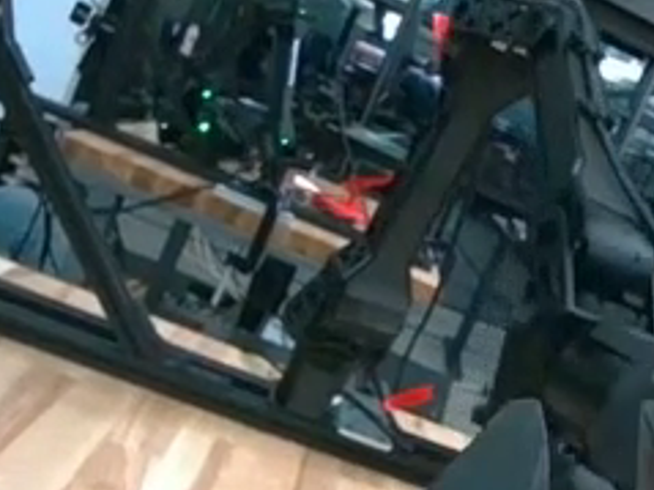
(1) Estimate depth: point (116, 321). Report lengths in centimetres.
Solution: 79.8 centimetres
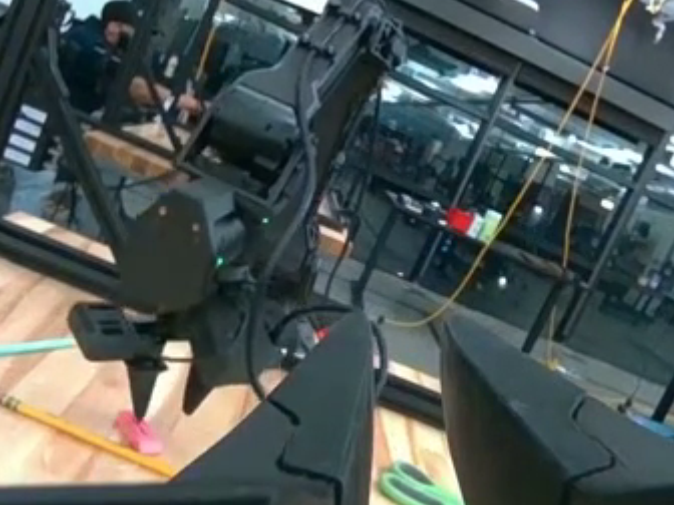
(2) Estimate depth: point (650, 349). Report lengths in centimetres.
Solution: 461.8 centimetres
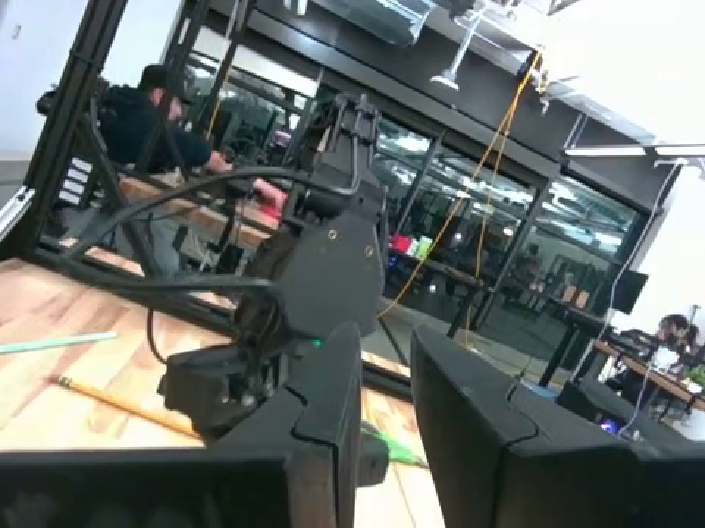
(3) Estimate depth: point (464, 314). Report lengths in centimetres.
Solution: 468.3 centimetres
